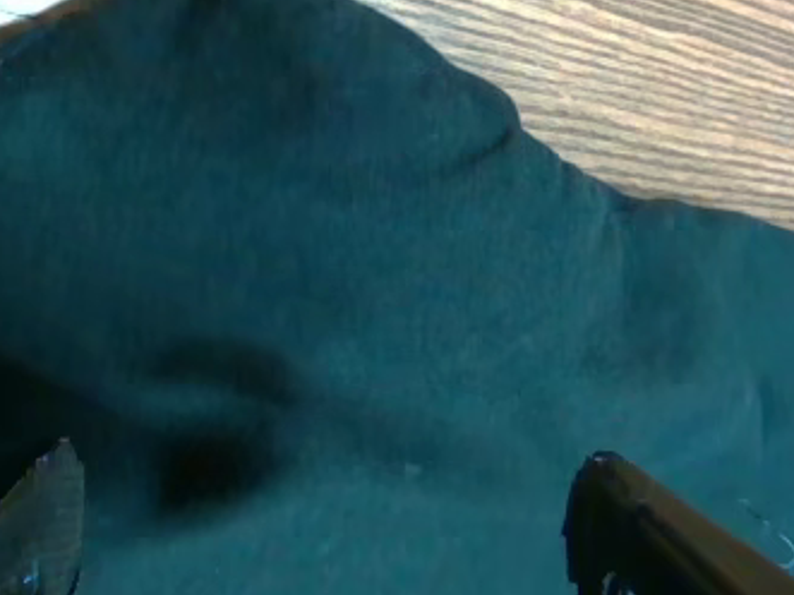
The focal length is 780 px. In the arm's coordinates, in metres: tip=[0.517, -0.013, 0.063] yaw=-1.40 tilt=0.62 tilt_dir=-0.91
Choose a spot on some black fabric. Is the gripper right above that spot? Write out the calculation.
Black fabric: pixel (214, 248)
Where the gripper would land: (153, 331)
Error right in the image ≈ 0.013 m
Error up in the image ≈ 0.015 m
Image right, in the arm's axes = (cos(yaw), sin(yaw)) = (cos(-1.40), sin(-1.40)) = (0.170, -0.985)
Image up, in the arm's axes = (-sin(yaw), cos(yaw)) = (0.985, 0.170)
Move = error right × image right + error up × image up = 0.013 × (0.170, -0.985) + 0.015 × (0.985, 0.170) = (0.017, -0.010) m
New position = tip + move = (0.517, -0.013) + (0.017, -0.010) = (0.534, -0.023) m
Distance to move = √(0.017² + (-0.010)²) = 0.01972 m
Lined up (within 0.02 m)? 0.01972 < 0.02, so yes
